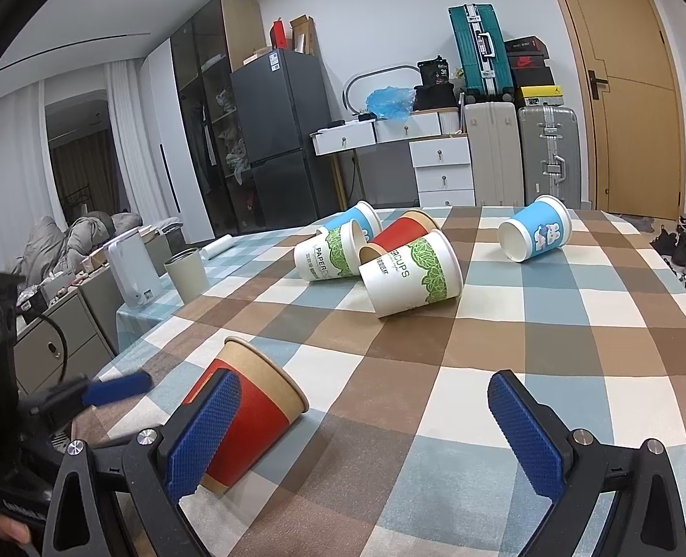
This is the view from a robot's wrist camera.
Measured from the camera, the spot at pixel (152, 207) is 3.702 m away.
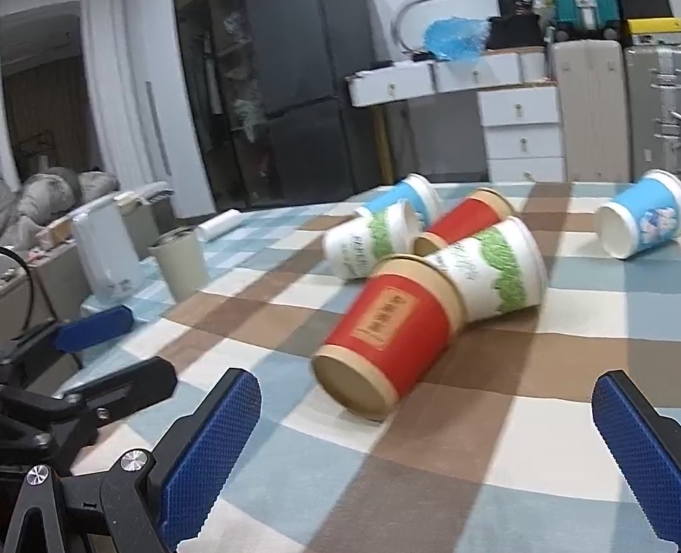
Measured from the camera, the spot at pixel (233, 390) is 0.104 m away.
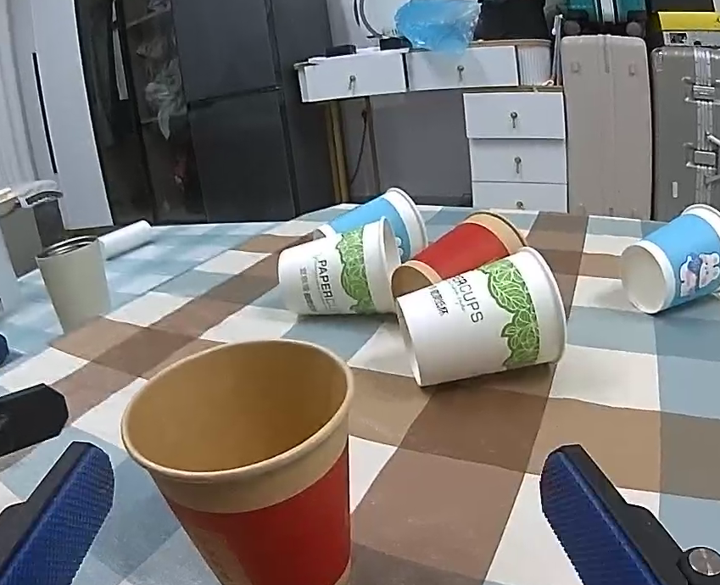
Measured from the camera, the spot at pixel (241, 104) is 2.471 m away.
